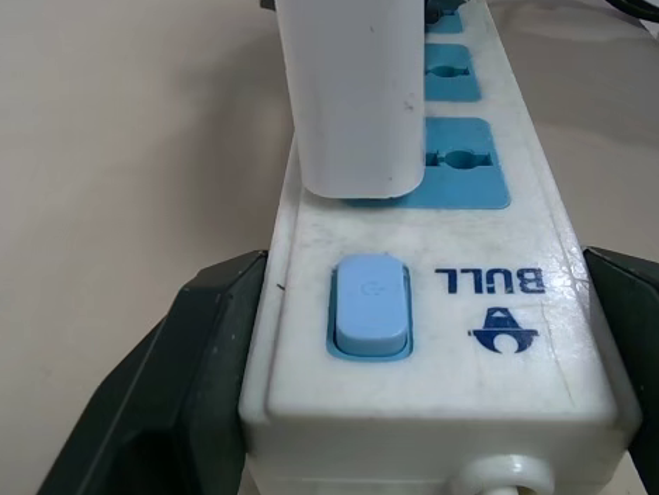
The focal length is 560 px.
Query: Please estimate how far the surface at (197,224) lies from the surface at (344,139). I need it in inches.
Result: The distance is about 2.6 in.
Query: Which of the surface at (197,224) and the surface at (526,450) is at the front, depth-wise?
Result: The nearer one is the surface at (526,450).
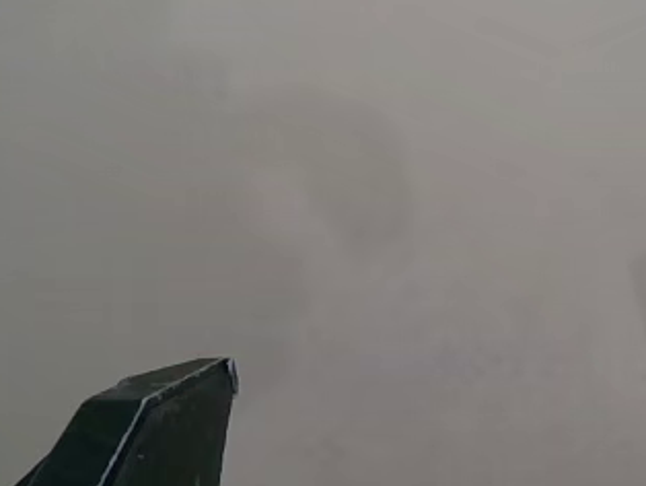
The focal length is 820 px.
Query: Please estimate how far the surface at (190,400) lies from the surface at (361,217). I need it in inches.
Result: The distance is about 5.4 in.
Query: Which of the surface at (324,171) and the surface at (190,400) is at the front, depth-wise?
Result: The nearer one is the surface at (190,400).
